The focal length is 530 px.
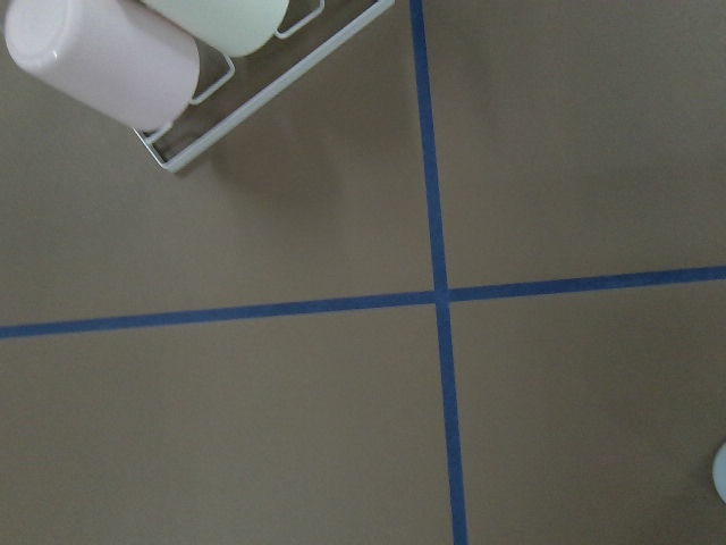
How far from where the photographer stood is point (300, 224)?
0.40 m

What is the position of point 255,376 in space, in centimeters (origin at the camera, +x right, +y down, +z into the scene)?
(-8.1, 7.6, 39.8)

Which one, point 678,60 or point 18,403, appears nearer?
point 678,60

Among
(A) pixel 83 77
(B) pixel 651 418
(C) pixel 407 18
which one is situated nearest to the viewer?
(A) pixel 83 77

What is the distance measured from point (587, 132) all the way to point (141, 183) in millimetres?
344

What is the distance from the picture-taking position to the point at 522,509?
0.37 metres

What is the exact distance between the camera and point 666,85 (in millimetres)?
379

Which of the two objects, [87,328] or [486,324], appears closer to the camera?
[486,324]

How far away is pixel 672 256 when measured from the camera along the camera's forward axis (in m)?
0.37

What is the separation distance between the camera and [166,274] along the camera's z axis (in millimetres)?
414

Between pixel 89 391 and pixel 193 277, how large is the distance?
12.2cm

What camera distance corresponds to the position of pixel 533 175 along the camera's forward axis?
0.39 metres

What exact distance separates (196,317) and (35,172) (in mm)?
187

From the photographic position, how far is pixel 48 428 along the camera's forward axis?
41.5cm

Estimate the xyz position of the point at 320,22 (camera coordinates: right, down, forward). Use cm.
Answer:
(-3.4, -19.9, 41.5)

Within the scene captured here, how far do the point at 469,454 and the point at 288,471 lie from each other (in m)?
0.13

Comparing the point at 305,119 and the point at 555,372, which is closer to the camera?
the point at 555,372

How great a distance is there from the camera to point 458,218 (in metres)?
0.39

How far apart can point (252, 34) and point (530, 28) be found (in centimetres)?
20.9

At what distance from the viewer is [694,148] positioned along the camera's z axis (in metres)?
0.37

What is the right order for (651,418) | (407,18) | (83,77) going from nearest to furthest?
1. (83,77)
2. (651,418)
3. (407,18)

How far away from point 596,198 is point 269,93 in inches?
10.12

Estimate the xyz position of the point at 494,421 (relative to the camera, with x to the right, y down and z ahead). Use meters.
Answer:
(0.093, 0.104, 0.375)
